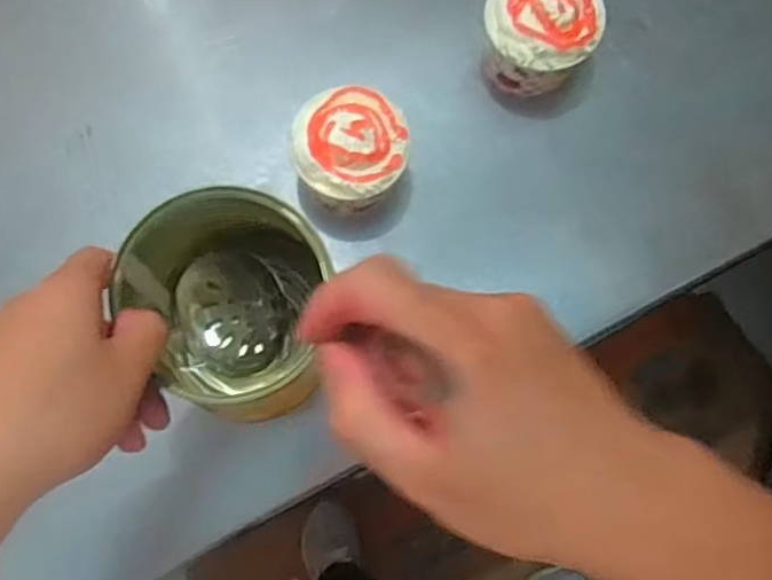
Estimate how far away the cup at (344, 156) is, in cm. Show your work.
Edges: (350, 84), (350, 213)
Actual size ≈ 9.1 cm
Size in pixels = 213 - 84 = 129 px
Focal length ≈ 710 px
Distance = focal length · actual size / size in pixels = 710 · 9.1 / 129 = 50.1 cm
